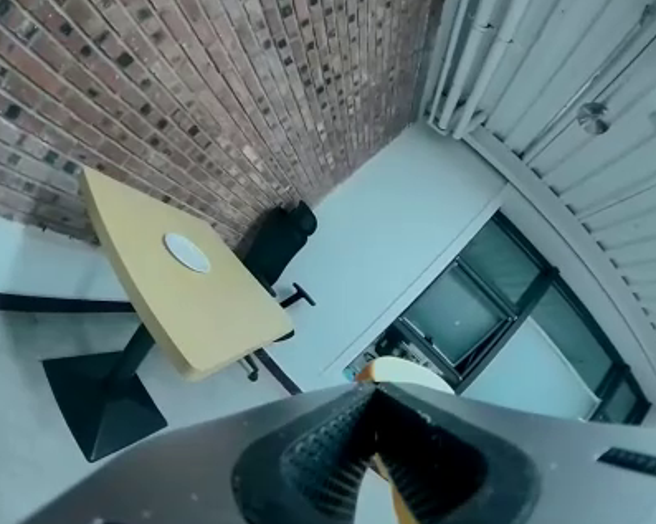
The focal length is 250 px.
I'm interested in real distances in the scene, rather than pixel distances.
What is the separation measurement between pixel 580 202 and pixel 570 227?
0.867 ft

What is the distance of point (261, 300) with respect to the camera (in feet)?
3.017

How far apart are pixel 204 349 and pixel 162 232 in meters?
0.410

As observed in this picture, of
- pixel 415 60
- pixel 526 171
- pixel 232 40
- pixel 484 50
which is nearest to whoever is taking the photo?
pixel 232 40

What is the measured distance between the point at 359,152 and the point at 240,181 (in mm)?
1087

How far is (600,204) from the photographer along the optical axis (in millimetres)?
1329

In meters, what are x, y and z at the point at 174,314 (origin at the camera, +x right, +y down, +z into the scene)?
(-0.304, 0.103, 0.463)

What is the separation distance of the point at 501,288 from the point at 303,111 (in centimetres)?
245.4

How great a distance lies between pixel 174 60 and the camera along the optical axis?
0.619 metres

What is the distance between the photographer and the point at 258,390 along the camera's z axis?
67.12 inches

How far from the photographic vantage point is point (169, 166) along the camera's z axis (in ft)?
3.049

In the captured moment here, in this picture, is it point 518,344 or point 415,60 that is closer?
point 415,60

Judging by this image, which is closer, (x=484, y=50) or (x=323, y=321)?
(x=484, y=50)

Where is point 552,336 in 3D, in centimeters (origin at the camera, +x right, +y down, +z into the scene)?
(237.3, 84.1, 196.1)

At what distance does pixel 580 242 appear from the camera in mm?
1626

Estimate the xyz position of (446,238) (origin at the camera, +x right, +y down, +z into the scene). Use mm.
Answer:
(1011, -199, 1959)

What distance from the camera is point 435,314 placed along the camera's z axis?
225.6cm

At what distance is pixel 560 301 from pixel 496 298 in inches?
36.28

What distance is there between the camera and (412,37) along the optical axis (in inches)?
45.38

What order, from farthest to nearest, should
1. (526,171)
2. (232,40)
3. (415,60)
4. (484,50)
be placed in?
1. (526,171)
2. (415,60)
3. (484,50)
4. (232,40)

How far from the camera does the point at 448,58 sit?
1.299 meters

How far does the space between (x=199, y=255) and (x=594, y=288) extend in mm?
3182

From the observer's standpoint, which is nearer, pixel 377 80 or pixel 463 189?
pixel 377 80
